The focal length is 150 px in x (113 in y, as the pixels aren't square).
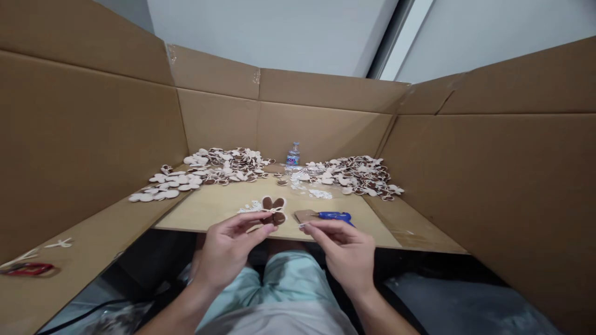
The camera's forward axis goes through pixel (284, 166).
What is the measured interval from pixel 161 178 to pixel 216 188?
21.6cm

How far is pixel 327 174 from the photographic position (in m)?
0.739

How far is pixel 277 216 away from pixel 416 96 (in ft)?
2.856

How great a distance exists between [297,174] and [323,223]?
537mm

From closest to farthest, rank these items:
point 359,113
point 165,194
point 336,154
point 165,194, point 359,113, point 336,154

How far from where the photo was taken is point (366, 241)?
19.5 cm

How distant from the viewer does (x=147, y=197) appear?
0.444 meters

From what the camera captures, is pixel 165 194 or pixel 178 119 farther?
pixel 178 119

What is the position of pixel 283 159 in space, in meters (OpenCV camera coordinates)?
(-0.005, -0.057, 0.933)

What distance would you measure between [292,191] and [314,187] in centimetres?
11.2

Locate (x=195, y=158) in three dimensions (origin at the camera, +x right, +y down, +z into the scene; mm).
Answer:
(-450, -49, 743)

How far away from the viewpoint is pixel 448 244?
0.411 metres

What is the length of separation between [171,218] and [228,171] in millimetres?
330

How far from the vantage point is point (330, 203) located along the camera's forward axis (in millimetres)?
540

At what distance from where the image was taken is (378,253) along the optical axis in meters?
0.651

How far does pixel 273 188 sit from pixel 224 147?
1.425 ft

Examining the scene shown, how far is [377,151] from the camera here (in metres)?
0.852

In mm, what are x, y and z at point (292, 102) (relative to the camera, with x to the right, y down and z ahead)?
(44, -451, 780)

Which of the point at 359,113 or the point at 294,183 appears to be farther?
the point at 359,113

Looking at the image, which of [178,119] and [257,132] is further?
[257,132]

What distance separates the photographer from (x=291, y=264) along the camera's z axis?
405 mm

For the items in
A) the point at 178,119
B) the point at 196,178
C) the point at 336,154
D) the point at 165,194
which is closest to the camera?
the point at 165,194

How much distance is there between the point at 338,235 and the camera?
0.227 metres
